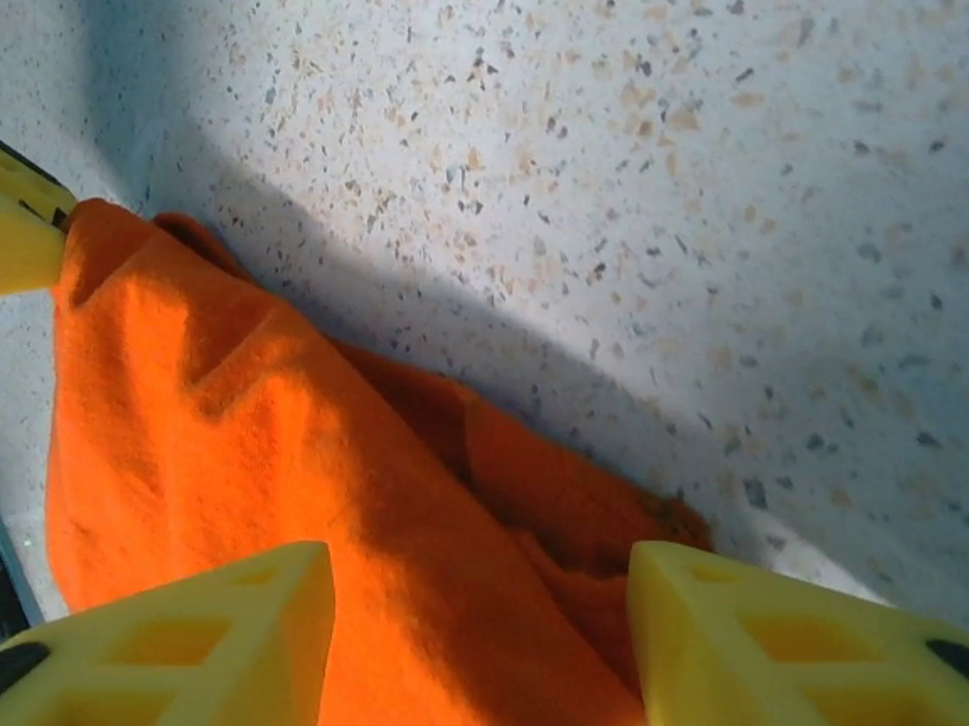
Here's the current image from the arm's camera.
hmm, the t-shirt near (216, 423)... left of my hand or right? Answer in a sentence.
Relative to the end effector, the t-shirt near (216, 423) falls on the left.
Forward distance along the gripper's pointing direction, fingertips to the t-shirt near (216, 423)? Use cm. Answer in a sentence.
The remaining forward travel before the fingers are even with the t-shirt near (216, 423) is 5.2 cm.
